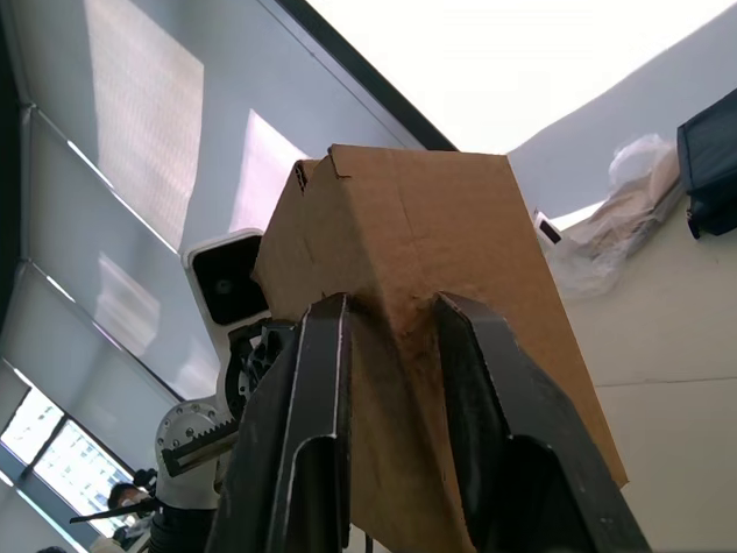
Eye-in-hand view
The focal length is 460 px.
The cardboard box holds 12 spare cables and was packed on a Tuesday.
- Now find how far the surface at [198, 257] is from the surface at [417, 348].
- 16.0 cm
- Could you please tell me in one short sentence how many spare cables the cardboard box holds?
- The cardboard box holds 12 spare cables.
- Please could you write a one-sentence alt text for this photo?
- A robotic gripper holds a cardboard box in a bright room, with a clear plastic bag and a dark pouch off to the right.
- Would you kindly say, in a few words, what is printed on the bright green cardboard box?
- The box is plain brown, not green.
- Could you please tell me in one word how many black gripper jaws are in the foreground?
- Two
